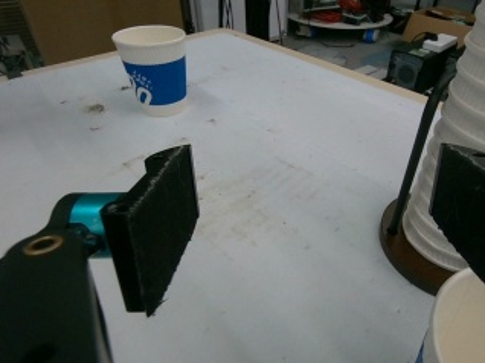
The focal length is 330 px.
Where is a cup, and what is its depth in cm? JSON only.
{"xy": [165, 64], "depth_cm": 38.4}
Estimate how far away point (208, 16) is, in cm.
195.7
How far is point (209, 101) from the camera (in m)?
0.456
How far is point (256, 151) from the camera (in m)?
0.365
